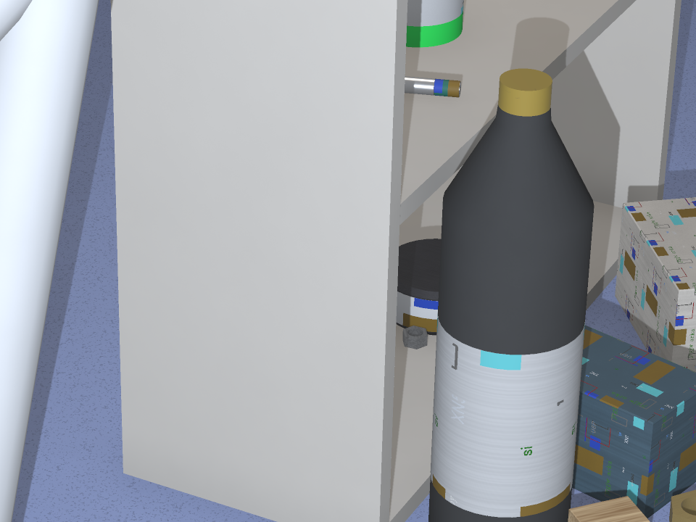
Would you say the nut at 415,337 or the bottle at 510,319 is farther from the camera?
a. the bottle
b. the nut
b
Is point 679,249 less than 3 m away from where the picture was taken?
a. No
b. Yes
b
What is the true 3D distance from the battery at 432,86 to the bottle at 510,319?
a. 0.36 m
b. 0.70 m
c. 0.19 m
c
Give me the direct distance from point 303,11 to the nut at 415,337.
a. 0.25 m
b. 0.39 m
b
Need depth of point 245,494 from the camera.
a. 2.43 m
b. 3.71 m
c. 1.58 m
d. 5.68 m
c
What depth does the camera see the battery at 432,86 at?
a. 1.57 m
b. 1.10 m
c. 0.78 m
a
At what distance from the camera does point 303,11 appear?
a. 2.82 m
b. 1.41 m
b
